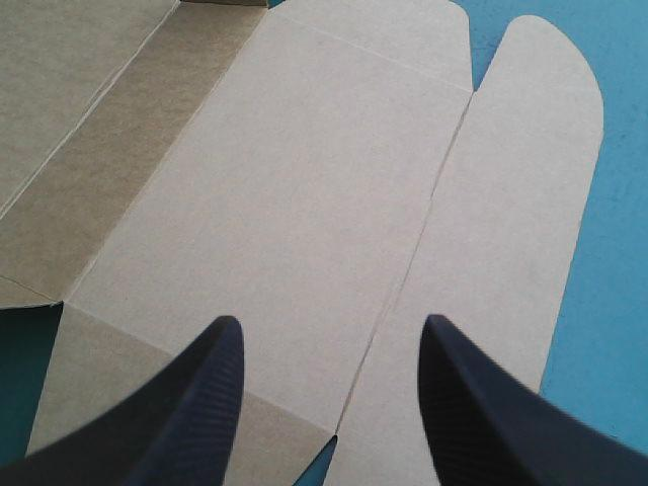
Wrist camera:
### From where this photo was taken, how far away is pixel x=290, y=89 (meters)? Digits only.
0.404

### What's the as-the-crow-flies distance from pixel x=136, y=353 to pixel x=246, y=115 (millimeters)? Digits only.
192

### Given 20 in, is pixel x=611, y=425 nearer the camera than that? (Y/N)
Y

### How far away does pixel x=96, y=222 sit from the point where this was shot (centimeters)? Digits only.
34.8

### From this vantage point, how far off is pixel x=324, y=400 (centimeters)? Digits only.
29.7

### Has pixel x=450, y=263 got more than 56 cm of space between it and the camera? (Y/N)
N

